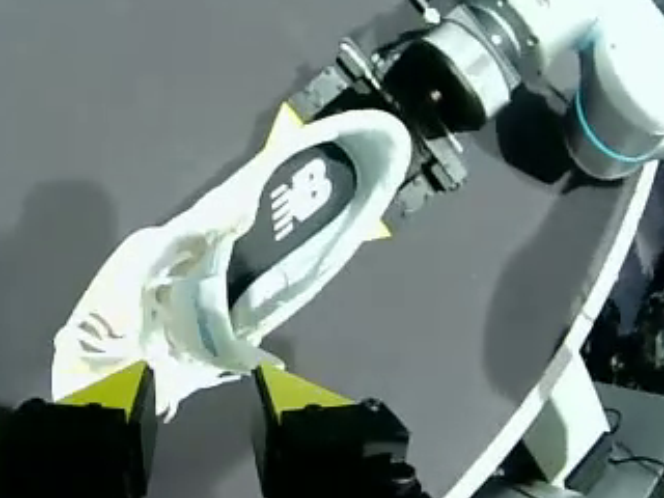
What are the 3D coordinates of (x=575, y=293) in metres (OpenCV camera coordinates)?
(0.307, 0.061, 0.485)

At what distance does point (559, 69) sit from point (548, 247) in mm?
232

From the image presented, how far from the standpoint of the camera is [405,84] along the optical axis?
0.280m

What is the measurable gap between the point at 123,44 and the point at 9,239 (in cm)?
18.4

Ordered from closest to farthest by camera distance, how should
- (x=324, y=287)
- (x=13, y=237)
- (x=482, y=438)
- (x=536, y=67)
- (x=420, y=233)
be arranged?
(x=13, y=237) < (x=536, y=67) < (x=324, y=287) < (x=420, y=233) < (x=482, y=438)

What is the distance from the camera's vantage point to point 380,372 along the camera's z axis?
1.242 ft

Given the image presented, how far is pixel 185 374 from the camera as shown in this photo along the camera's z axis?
11.32 inches

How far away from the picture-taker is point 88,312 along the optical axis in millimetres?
258

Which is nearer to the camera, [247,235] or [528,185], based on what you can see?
[247,235]

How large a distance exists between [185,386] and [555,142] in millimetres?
473

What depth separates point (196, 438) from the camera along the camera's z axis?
1.043 feet

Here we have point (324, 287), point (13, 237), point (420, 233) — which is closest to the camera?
point (13, 237)

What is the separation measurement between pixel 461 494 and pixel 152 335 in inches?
15.19

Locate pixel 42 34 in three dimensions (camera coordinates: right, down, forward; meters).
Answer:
(-0.230, -0.177, 0.271)

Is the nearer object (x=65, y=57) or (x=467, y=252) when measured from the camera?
(x=65, y=57)

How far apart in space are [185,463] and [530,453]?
30.17 inches

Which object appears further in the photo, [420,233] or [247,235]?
[420,233]

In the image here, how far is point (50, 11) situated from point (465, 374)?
510 mm

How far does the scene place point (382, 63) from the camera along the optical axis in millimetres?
301

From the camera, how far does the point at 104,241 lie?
0.294 m

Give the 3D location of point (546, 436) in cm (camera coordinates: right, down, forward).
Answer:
(47.0, 39.1, 78.4)

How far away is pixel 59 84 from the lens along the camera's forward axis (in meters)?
0.279

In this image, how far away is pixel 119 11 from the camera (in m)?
0.296
